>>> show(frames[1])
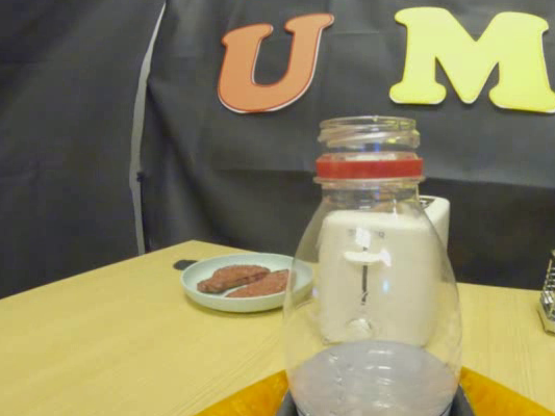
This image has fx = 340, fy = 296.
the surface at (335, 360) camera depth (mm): 88
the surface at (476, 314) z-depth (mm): 323
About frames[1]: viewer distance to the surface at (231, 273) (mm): 513
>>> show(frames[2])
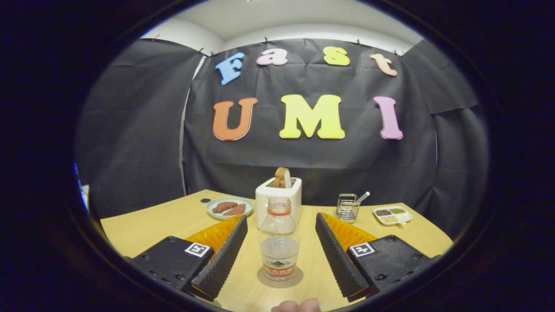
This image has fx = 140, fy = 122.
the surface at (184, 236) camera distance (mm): 296
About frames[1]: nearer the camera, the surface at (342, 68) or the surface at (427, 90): surface at (427, 90)
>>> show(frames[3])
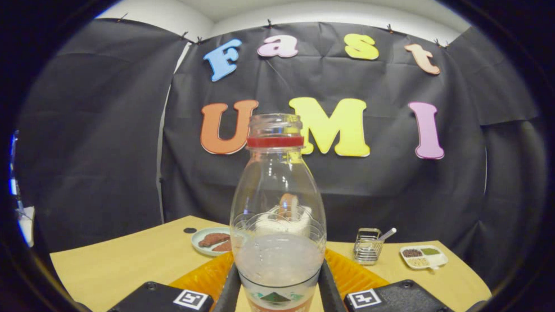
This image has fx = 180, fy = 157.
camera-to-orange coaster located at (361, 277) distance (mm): 77
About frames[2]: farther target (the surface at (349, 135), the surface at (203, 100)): surface at (203, 100)
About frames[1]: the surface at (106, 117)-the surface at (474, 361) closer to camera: surface at (474, 361)
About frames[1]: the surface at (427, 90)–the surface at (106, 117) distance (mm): 931
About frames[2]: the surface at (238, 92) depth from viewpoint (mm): 832
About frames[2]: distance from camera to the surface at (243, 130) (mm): 806
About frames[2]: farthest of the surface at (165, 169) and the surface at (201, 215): surface at (165, 169)
